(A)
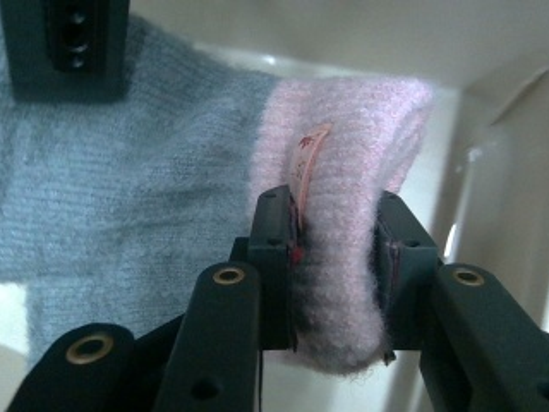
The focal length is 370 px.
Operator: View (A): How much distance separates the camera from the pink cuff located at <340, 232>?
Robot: Around 3.2 inches.
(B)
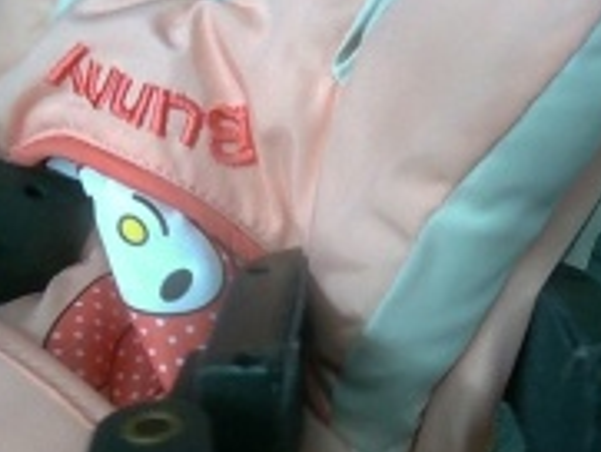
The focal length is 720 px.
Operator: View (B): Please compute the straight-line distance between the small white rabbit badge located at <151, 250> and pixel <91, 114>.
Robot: About 0.7 inches.
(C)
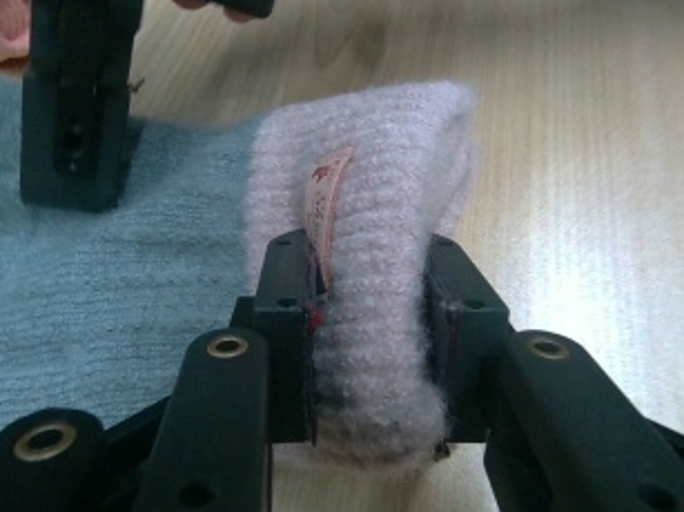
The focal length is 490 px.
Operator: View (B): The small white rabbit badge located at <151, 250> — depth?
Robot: Somewhere near 3.6 inches.
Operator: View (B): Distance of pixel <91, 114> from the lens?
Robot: Roughly 3.6 inches.
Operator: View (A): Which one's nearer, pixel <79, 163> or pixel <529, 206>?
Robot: Going with pixel <79, 163>.
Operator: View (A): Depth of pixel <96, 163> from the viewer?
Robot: Approximately 4.0 inches.
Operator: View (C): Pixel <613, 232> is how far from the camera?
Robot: Close to 5.3 inches.
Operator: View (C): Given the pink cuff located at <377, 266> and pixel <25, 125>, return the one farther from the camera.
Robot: Pixel <25, 125>, it's more distant.
